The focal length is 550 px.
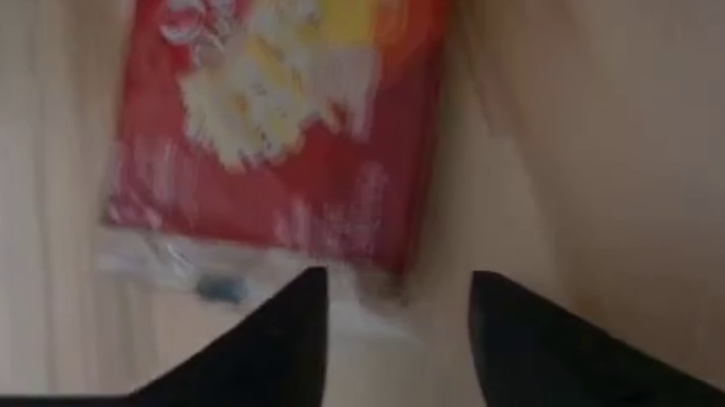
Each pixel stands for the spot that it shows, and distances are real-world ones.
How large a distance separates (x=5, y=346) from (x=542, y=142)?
190mm

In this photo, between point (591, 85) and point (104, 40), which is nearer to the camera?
point (591, 85)

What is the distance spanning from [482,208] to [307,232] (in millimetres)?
38

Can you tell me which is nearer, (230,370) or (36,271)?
(230,370)

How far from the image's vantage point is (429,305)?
0.396ft

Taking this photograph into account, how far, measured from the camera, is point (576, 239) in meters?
0.109

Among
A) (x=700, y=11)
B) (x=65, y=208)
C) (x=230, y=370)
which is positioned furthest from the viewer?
(x=65, y=208)

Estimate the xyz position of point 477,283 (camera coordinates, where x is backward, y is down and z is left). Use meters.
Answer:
(-0.100, 0.014, -0.021)

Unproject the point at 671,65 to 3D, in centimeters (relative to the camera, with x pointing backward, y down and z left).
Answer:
(-10.6, -2.7, -5.9)

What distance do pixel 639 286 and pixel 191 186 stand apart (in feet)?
0.335

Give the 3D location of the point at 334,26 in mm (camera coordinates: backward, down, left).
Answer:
(-123, -40, 6)

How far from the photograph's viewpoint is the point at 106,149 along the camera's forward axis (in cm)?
18.1

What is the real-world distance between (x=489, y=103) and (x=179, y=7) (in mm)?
86

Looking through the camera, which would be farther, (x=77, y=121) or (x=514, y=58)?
(x=77, y=121)

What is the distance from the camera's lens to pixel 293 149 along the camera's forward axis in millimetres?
125

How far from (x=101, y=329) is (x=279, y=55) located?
0.340 feet

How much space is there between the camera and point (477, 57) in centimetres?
12.4

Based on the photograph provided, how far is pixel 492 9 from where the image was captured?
124 mm

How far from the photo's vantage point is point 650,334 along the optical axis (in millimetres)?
100

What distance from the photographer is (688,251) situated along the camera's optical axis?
100 millimetres

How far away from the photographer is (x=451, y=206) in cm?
12.2

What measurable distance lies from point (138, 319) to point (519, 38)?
0.130 metres

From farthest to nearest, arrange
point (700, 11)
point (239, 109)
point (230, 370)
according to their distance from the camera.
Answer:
point (239, 109), point (700, 11), point (230, 370)
